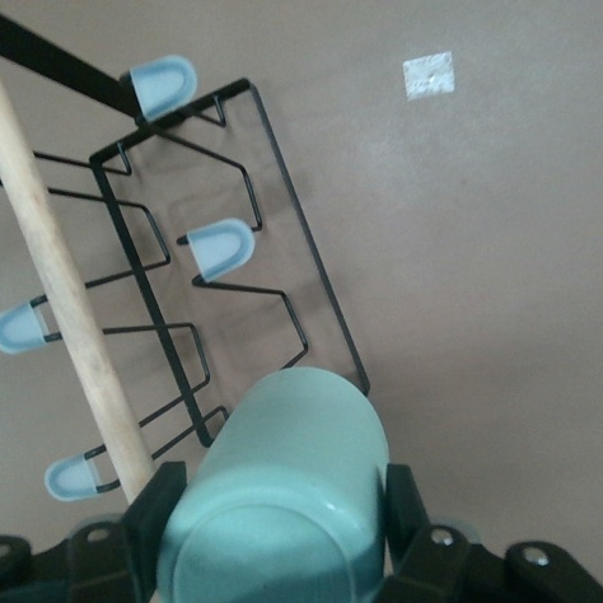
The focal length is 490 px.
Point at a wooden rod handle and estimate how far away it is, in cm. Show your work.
Position in the image: (33, 202)
Edge pixels: (31, 254), (64, 240)
Apparent size = sqrt((64 - 31)^2 + (254 - 240)^2) = 36 px
Physical size ≈ 1.2 cm
Distance from the camera = focal length * physical size / apparent size = 490 * 1.2 / 36 = 16.3 cm
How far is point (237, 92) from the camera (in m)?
0.332
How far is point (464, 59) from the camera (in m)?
0.305
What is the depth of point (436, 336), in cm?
32.9
